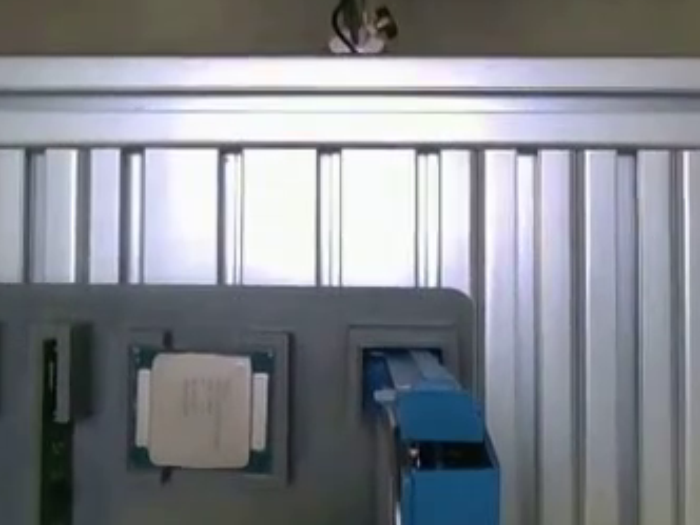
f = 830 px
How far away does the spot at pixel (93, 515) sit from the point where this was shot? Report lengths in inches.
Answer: 12.6in
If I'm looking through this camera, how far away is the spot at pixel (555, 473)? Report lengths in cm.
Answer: 32.4cm
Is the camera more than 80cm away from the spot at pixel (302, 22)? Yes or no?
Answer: yes
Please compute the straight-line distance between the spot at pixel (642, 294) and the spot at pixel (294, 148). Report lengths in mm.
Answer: 150mm
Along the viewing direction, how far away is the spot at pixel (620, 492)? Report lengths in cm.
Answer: 32.3cm
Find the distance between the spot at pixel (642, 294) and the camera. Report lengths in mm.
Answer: 325mm
